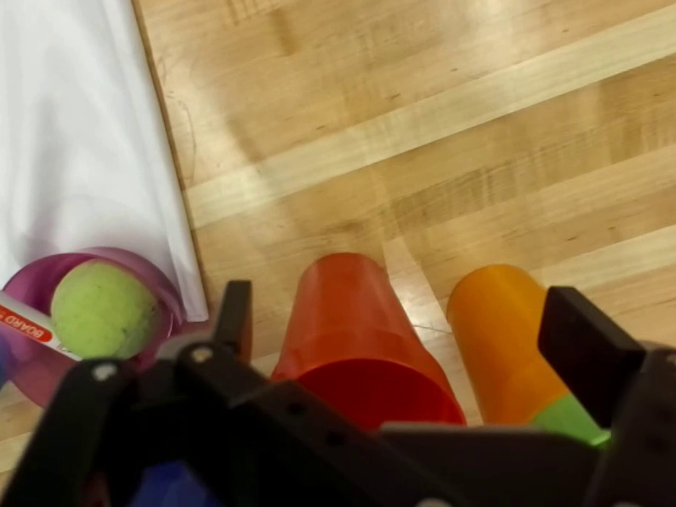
Range to the purple bowl? Round it. Tell me briefly.
=> It's 35 centimetres away.
Looking at the yellow-green ball, how wide is it? Round it. Tell me briefly.
=> About 6 centimetres, judging by the image.
How much is the distance from the yellow-green ball located at (x=105, y=305) to the purple bowl located at (x=34, y=365)? Round it. Tell me briefly.
=> Around 9 centimetres, point to point.
What's the camera depth reading for the red tumbler? Round it. Tell me briefly.
=> That's 22 centimetres.
depth of the yellow-green ball
Round it. Tell me briefly.
=> About 30 centimetres from the camera.
